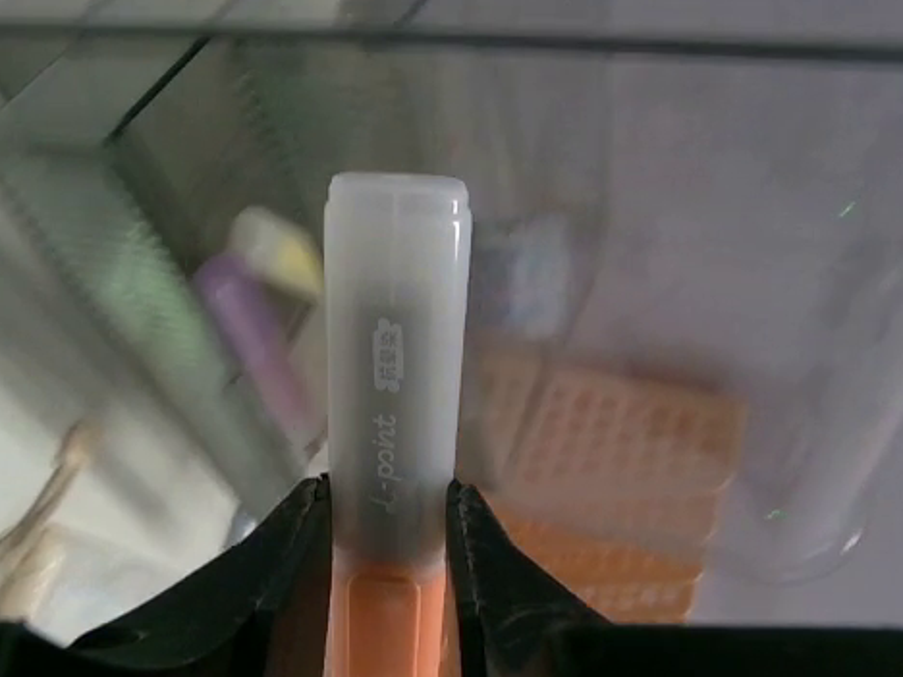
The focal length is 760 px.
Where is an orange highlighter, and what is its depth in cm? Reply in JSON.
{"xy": [390, 371], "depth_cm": 12.8}
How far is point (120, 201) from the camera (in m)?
0.187
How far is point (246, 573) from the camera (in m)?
0.096
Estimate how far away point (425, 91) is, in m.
0.194
